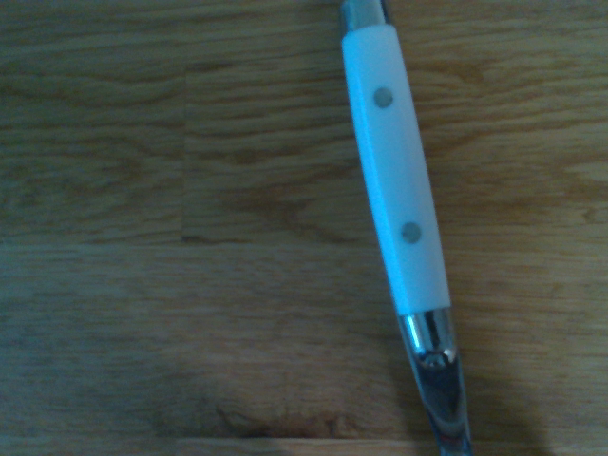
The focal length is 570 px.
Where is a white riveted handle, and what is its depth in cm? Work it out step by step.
Position in the image: (389, 142)
Opposite edges: (365, 28), (424, 310)
Apparent span = √((424 − 365)² + (310 − 28)²) = 288 px
True span ≈ 7.4 cm
Distance = focal length × true span / apparent span = 570 × 7.4 / 288 = 14.6 cm
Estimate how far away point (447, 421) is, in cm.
14.4
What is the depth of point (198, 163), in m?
0.16
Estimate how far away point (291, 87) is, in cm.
16.5
